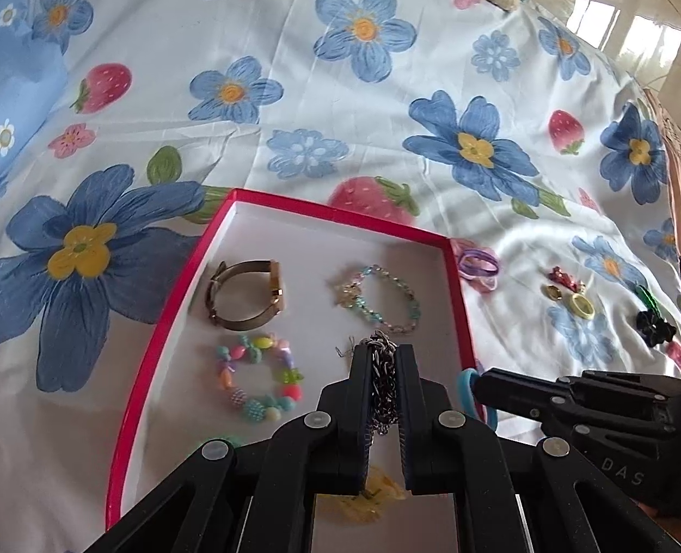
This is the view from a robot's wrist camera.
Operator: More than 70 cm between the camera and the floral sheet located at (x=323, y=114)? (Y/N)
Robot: N
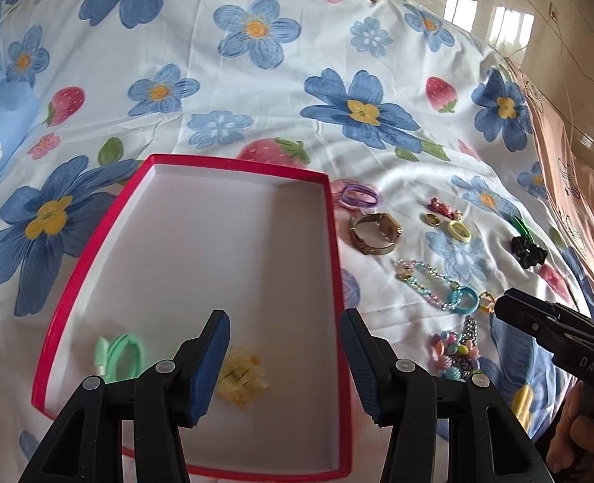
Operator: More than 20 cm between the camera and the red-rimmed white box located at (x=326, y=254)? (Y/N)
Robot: Y
